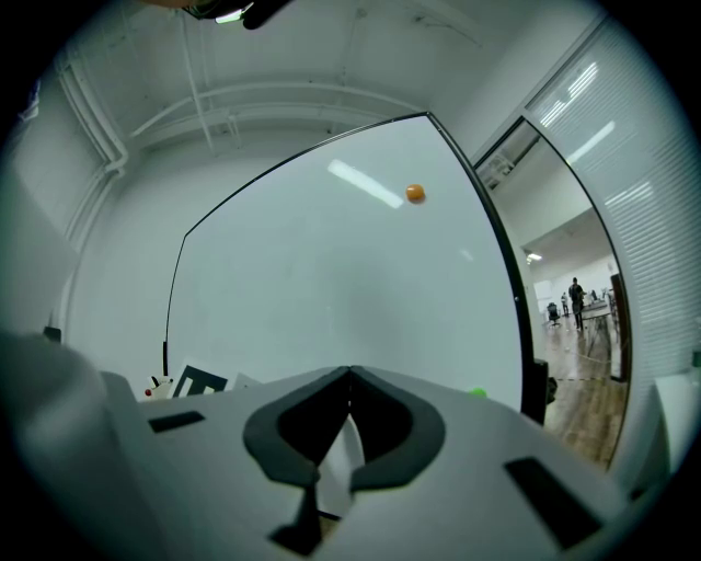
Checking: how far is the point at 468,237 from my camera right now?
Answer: 20.6 centimeters.
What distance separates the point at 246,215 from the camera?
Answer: 40.2 centimeters.
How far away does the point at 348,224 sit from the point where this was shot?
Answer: 27.8 centimeters.
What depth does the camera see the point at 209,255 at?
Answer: 43.1 centimeters.
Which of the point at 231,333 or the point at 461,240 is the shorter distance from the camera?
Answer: The point at 461,240.
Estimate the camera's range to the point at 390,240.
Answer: 24.5 centimeters.
